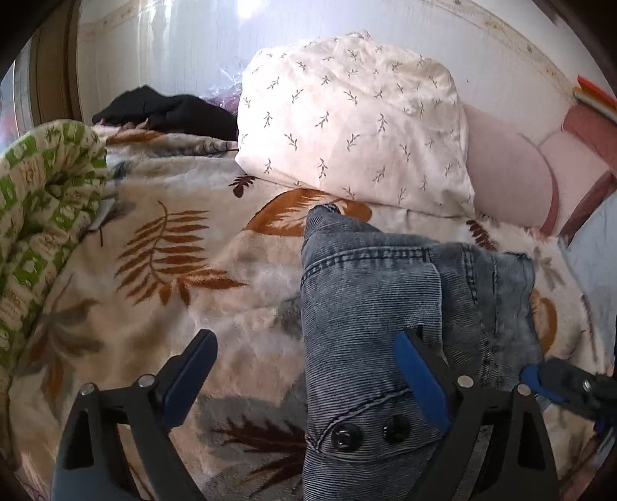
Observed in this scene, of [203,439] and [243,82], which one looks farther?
[243,82]

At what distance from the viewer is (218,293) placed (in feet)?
0.62

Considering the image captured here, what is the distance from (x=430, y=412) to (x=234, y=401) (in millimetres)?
125

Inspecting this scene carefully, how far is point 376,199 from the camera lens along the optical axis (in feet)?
1.01

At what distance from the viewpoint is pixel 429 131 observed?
0.26 m

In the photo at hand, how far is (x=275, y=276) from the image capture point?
0.21 m

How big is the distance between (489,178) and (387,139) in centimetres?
27.7

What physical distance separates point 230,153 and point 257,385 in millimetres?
343

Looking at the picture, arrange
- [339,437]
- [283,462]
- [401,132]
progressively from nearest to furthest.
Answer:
1. [339,437]
2. [283,462]
3. [401,132]

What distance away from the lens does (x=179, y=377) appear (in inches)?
2.78

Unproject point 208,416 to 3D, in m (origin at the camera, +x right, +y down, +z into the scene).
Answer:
(-0.064, 0.102, 0.126)

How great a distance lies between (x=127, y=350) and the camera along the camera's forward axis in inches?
5.22

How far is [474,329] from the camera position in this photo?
0.396 feet

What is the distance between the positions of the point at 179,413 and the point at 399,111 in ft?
1.19

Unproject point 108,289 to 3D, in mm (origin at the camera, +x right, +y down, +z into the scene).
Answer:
(-189, 24, 171)

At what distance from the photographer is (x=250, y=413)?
0.13 metres

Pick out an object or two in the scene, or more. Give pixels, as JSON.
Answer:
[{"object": "jeans", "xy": [370, 308]}]

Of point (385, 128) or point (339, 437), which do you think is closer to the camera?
point (339, 437)
